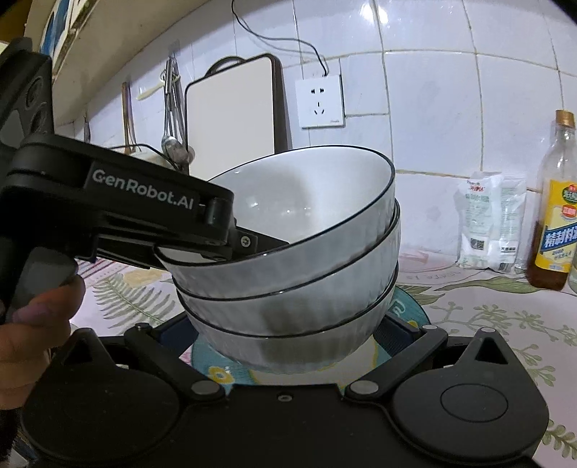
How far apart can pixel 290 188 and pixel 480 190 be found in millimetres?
315

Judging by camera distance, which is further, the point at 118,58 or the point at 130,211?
the point at 118,58

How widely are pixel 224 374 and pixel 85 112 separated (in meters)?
1.539

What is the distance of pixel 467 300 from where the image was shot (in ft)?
0.906

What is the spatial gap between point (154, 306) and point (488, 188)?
0.512 metres

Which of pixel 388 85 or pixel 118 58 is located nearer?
pixel 388 85

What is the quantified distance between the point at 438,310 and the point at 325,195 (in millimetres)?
218

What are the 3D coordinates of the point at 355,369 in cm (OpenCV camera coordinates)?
(5.8, 9.7, 19.8)

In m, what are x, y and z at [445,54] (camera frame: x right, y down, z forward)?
(0.242, -0.294, 0.266)

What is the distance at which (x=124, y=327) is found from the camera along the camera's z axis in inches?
12.03

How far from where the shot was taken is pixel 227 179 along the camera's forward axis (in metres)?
0.156

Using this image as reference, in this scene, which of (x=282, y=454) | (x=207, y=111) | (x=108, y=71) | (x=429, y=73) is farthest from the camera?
(x=108, y=71)

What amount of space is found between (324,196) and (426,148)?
1.003ft

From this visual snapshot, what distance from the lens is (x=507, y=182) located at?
28.0cm

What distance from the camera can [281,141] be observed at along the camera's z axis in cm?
47.4

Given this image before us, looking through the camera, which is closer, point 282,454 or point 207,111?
point 282,454

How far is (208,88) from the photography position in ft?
1.662

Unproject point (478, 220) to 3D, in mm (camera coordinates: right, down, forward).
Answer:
(277, -43, 309)

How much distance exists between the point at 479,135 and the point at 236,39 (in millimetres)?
502

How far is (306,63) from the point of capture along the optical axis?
39.5 cm

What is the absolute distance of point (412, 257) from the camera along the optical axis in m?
0.396

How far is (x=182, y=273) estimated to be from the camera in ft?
0.270

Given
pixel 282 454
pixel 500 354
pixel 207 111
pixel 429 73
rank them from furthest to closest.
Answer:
pixel 207 111 → pixel 429 73 → pixel 500 354 → pixel 282 454
